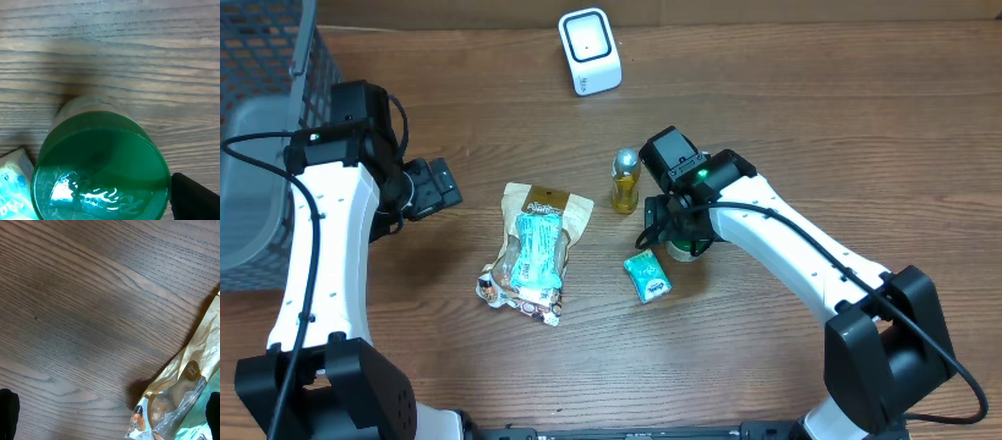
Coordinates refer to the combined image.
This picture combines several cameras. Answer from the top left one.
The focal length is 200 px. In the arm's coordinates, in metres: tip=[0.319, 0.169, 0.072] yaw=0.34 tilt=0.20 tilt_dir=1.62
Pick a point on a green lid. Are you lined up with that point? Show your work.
Green lid: pixel (99, 168)
Where the gripper would land: (85, 181)
Gap right in the picture: about 0.005 m
Gap up in the picture: about 0.012 m
Picture right, in the arm's axes = (cos(yaw), sin(yaw)) = (cos(0.34), sin(0.34)) = (0.943, 0.333)
Picture up, in the arm's axes = (-sin(yaw), cos(yaw)) = (-0.333, 0.943)
Move = gap right * picture right + gap up * picture up = 0.005 * (0.943, 0.333) + 0.012 * (-0.333, 0.943) = (0.001, 0.013) m
New position = tip + move = (0.319, 0.169) + (0.001, 0.013) = (0.320, 0.182) m
Length of the move = sqrt(0.001^2 + 0.013^2) = 0.013 m
Lined up (within 0.02 m)? 0.013 < 0.02, so yes
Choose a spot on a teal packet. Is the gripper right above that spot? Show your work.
Teal packet: pixel (11, 183)
Where the gripper would land: (85, 181)
Gap right in the picture: about -0.053 m
Gap up in the picture: about -0.034 m
Picture right, in the arm's axes = (cos(yaw), sin(yaw)) = (cos(0.34), sin(0.34)) = (0.943, 0.333)
Picture up, in the arm's axes = (-sin(yaw), cos(yaw)) = (-0.333, 0.943)
Move = gap right * picture right + gap up * picture up = -0.053 * (0.943, 0.333) + (-0.034) * (-0.333, 0.943) = (-0.039, -0.050) m
New position = tip + move = (0.319, 0.169) + (-0.039, -0.050) = (0.280, 0.119) m
Length of the move = sqrt((-0.039)^2 + (-0.050)^2) = 0.063 m
Lined up (within 0.02 m)? 0.063 >= 0.02, so no
